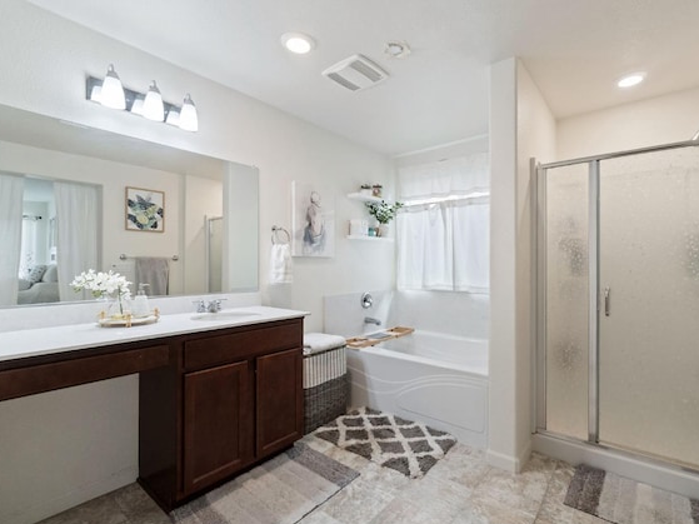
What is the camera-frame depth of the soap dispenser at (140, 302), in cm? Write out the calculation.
Opposite edges: (140, 283), (141, 317)
Physical size parallel to the image plane ≈ 18.1 cm
Size in pixels = √((141 − 140)² + (317 − 283)²) = 34 px
Focal length ≈ 330 px
Distance = focal length × physical size / size in pixels = 330 × 18.1 / 34 = 175.7 cm
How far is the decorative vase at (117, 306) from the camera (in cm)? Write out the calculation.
Opposite edges: (103, 309), (130, 309)
Physical size parallel to the image plane ≈ 14.4 cm
Size in pixels = 130 − 103 = 27 px
Distance = focal length × physical size / size in pixels = 330 × 14.4 / 27 = 176.0 cm
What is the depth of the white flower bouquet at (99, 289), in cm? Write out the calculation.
Opposite edges: (77, 274), (129, 311)
Physical size parallel to the image plane ≈ 32.2 cm
Size in pixels = √((129 − 77)² + (311 − 274)²) = 64 px
Distance = focal length × physical size / size in pixels = 330 × 32.2 / 64 = 166.0 cm
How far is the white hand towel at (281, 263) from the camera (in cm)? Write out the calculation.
Opposite edges: (280, 243), (280, 283)
Physical size parallel to the image plane ≈ 30.9 cm
Size in pixels = 283 − 243 = 40 px
Distance = focal length × physical size / size in pixels = 330 × 30.9 / 40 = 254.9 cm
